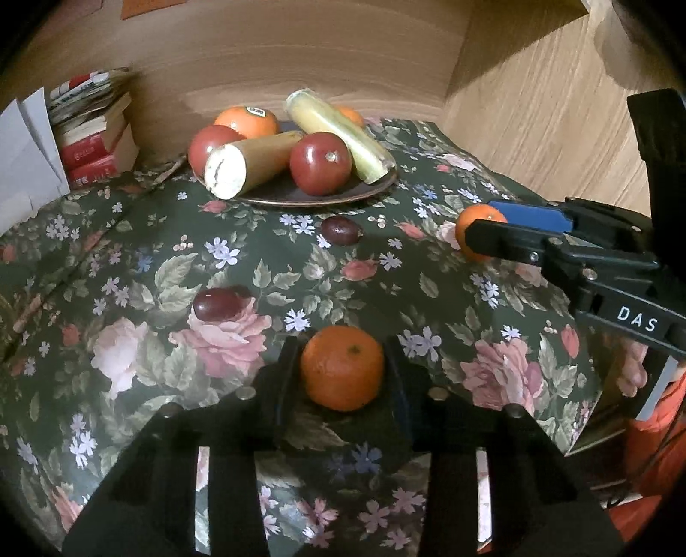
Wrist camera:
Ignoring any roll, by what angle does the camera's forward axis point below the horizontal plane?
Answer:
49°
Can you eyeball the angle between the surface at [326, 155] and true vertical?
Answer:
40°
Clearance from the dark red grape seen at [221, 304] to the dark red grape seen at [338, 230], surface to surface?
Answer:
72 mm
